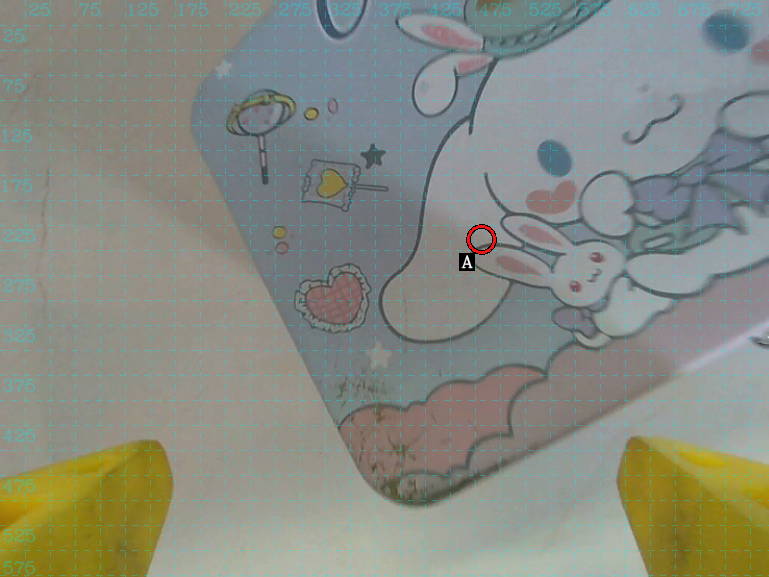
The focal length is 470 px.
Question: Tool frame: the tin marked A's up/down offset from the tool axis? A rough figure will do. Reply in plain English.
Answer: The tin marked A is 4 centimeters up.

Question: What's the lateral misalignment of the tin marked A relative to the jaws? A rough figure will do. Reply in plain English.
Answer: About 2 centimeters right.

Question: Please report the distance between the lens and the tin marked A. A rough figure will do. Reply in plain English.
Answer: The camera is 10 centimeters from the tin marked A.

